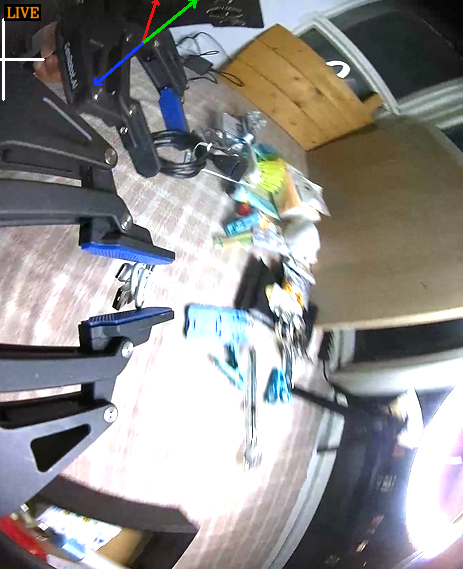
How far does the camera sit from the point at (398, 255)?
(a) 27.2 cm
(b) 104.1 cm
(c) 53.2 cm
(a) 27.2 cm
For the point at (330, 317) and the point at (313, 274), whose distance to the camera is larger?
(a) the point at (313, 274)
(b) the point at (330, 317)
(a) the point at (313, 274)
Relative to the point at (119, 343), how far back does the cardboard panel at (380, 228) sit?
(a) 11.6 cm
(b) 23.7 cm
(b) 23.7 cm
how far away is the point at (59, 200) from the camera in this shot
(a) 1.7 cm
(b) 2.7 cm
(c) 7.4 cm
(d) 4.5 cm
(d) 4.5 cm
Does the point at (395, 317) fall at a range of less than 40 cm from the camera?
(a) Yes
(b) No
(a) Yes
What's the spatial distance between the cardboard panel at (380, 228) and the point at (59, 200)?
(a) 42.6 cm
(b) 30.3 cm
(a) 42.6 cm
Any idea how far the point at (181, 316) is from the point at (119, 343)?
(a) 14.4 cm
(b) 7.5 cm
(a) 14.4 cm
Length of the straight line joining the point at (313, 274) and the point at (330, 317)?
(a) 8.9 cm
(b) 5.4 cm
(a) 8.9 cm
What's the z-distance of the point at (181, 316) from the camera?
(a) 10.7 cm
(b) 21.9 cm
(b) 21.9 cm
